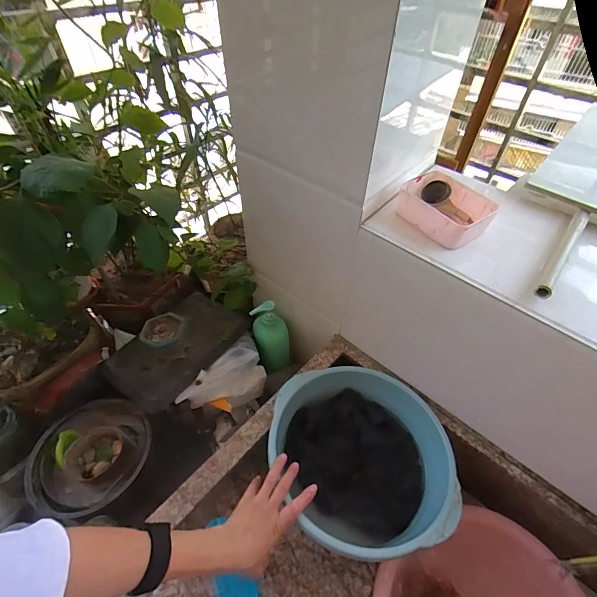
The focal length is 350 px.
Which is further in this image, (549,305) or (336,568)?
(336,568)

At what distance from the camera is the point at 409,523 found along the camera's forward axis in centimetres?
57.5

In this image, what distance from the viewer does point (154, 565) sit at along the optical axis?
0.379 metres

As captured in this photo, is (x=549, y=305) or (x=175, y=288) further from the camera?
(x=175, y=288)

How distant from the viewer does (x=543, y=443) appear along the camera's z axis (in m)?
0.661

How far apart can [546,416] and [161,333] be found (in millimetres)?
786

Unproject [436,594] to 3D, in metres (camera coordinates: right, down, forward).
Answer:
(0.230, 0.493, 0.588)

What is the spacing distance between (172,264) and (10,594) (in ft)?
2.276

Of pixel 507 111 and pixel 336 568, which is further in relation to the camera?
pixel 507 111

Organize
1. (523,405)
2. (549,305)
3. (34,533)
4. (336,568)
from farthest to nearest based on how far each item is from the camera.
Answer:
(523,405) > (336,568) > (549,305) > (34,533)

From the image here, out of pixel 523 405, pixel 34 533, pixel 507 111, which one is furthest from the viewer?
pixel 507 111

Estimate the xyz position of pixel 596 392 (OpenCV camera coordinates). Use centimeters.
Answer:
(50.9, 16.0, 59.0)

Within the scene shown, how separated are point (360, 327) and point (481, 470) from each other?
1.144 feet

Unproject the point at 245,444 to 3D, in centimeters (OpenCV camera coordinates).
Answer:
(-9.1, 25.1, 61.3)

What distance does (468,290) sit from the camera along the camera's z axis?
0.639 meters

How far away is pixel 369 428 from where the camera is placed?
65.0 centimetres

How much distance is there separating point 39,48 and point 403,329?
0.829m

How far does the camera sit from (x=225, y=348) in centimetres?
82.2

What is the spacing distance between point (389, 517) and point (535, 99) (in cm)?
99.8

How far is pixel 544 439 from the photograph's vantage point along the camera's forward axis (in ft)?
2.163

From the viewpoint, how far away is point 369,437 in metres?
0.639

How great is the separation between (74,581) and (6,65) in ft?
2.435

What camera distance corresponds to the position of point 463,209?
21.23 inches
